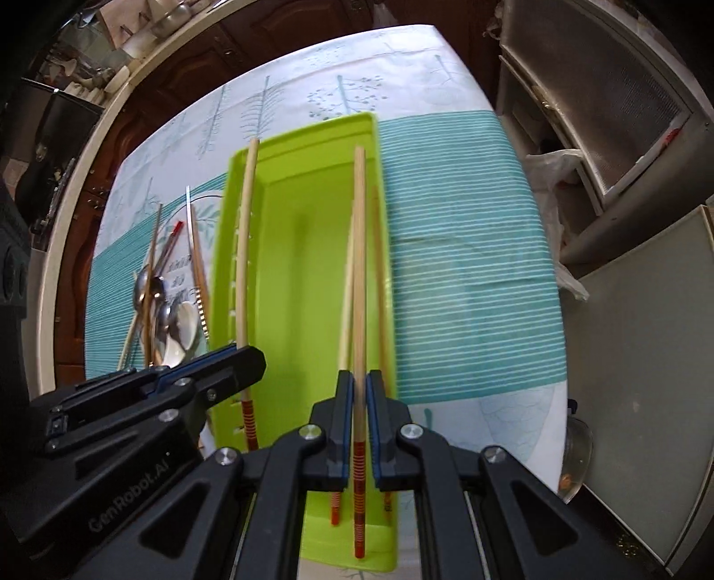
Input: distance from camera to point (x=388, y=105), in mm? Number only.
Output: 204
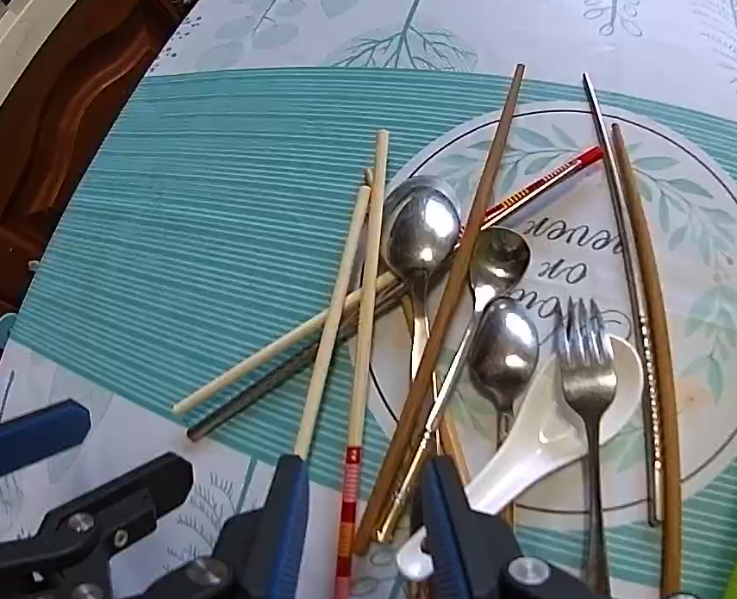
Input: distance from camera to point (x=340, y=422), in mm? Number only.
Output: 226
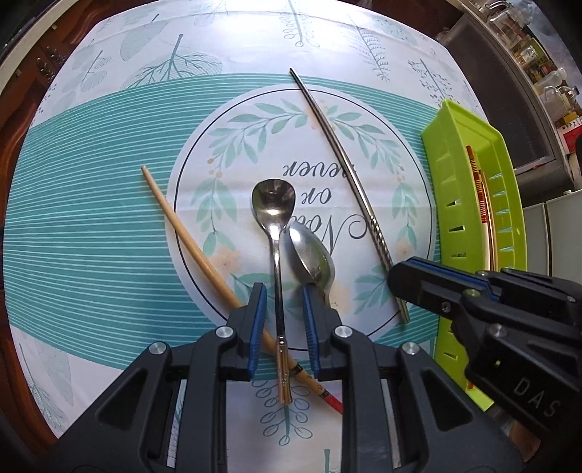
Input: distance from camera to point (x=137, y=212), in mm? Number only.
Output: 125
